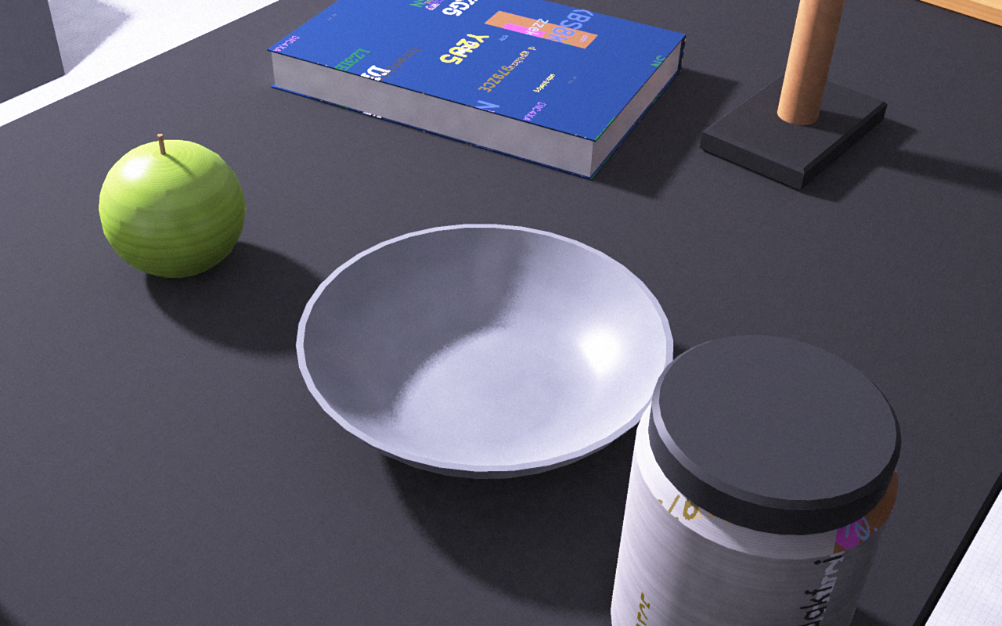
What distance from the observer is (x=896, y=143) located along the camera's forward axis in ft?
2.320

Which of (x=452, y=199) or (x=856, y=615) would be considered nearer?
(x=856, y=615)

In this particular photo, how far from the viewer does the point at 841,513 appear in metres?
0.337

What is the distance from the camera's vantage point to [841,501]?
33.4 centimetres

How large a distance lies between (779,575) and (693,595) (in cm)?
3.0

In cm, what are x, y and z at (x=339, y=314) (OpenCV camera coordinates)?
(-7.3, 0.1, 52.8)

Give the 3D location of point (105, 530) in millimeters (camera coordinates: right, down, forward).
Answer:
(-157, 86, 461)

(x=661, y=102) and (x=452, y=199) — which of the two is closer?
(x=452, y=199)

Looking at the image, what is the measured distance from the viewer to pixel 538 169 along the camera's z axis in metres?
0.673

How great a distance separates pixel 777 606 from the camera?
355 mm

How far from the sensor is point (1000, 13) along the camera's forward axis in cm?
82.9

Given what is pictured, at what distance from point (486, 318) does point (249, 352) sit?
0.113 m

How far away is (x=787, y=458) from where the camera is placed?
345 mm

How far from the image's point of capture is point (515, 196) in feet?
2.135

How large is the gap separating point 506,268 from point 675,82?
25.8cm

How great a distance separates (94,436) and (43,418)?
1.06 inches

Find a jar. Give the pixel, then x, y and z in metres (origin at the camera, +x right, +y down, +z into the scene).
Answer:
(755, 489), at (0.073, 0.051, 0.335)

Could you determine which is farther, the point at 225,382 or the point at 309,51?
the point at 309,51
